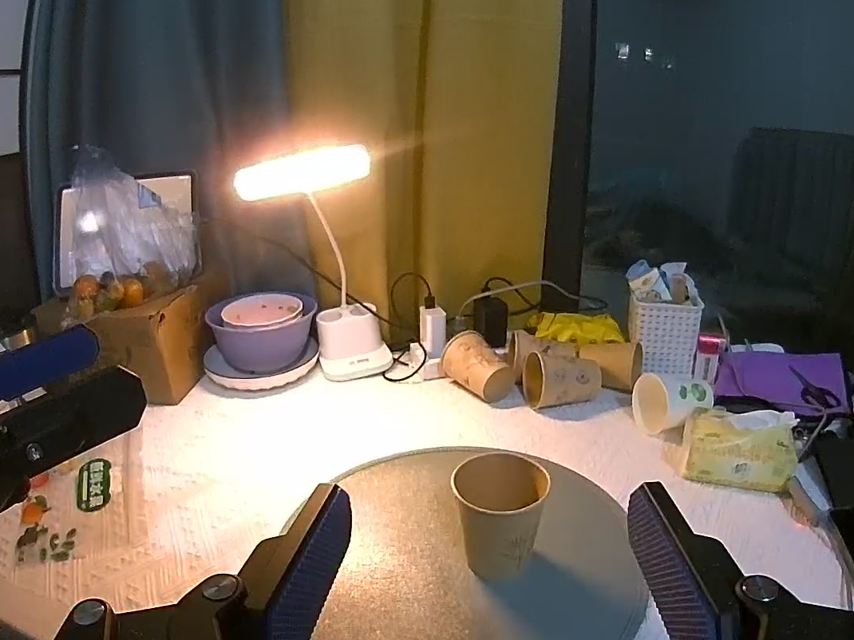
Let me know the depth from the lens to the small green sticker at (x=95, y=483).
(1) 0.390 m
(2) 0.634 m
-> 1
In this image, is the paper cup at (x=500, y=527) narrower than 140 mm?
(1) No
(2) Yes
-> 2
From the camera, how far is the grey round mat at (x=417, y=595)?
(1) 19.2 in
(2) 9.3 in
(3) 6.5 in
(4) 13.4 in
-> 4
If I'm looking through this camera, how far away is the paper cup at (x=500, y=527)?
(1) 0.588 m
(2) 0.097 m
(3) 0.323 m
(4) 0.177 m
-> 3
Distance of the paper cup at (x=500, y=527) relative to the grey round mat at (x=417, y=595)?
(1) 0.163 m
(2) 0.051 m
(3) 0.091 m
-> 3
